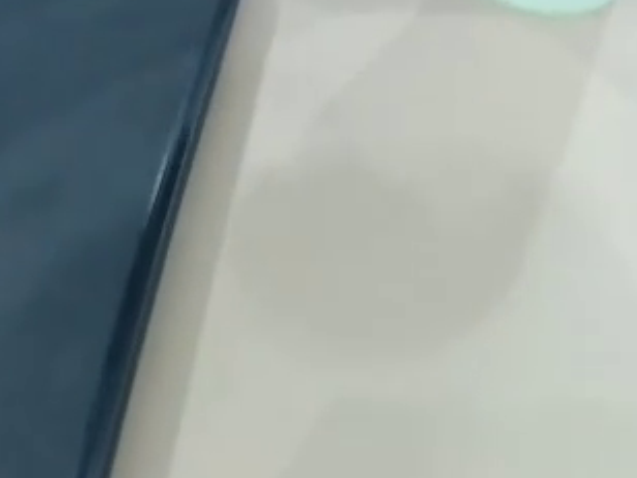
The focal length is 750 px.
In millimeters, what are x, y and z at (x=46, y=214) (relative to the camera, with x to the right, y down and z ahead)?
(-98, -11, 258)

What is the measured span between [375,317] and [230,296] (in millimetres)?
46

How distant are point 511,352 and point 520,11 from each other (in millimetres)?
150

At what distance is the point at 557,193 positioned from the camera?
0.231 meters

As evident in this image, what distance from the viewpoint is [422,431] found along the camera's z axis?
0.636ft

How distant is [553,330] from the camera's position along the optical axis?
0.205 metres

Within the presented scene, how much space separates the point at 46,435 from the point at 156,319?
49mm

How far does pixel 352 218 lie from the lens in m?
0.238

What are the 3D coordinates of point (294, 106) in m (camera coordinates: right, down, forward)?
(-0.008, -0.049, 0.271)

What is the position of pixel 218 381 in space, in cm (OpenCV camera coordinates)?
(-2.9, 4.1, 21.2)

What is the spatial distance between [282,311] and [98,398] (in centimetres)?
6.1

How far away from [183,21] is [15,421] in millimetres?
180

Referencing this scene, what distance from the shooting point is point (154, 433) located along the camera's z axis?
206 millimetres

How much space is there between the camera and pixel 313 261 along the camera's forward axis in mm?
231

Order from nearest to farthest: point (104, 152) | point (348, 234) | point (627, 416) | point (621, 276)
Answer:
point (627, 416)
point (621, 276)
point (348, 234)
point (104, 152)

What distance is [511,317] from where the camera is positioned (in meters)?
0.209

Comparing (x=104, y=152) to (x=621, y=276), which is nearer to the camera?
(x=621, y=276)

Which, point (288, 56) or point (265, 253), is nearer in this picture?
point (265, 253)

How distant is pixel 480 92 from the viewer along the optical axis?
261 mm

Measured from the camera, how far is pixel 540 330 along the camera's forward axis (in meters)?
0.205

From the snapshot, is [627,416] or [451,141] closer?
[627,416]

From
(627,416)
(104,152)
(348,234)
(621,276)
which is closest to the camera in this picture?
(627,416)

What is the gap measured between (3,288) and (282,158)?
10.7cm
